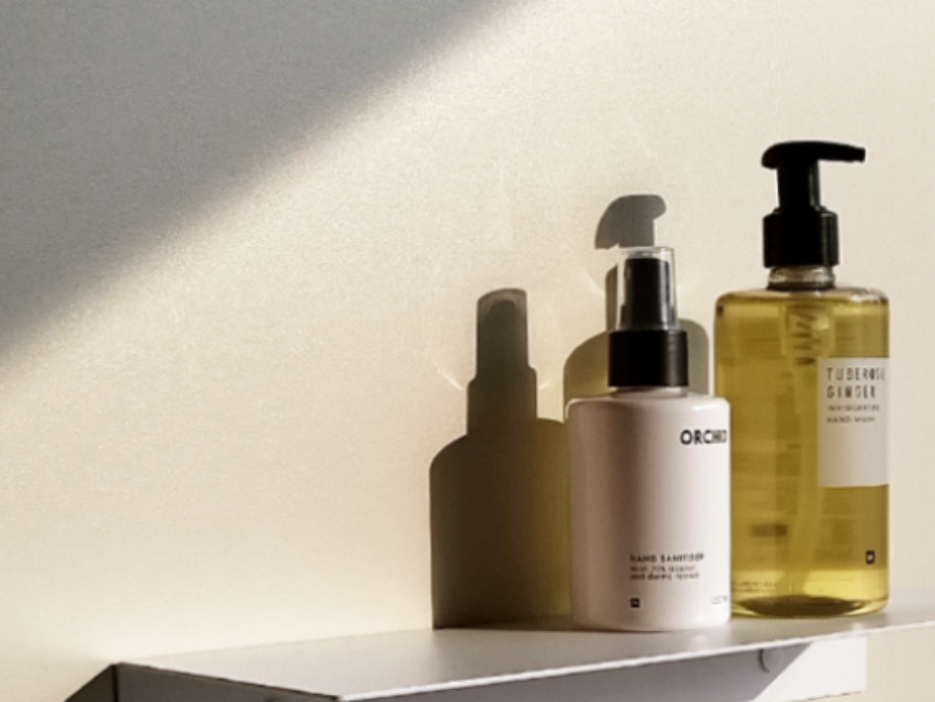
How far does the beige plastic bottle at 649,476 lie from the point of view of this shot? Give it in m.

approx. 1.334 m

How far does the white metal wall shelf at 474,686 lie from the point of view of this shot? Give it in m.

approx. 1.317 m

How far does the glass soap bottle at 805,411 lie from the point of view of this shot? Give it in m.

approx. 1.404 m

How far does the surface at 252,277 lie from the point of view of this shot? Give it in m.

approx. 1.304 m

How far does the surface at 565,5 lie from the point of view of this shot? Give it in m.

approx. 1.391 m

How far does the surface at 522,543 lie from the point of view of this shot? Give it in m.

approx. 1.400 m

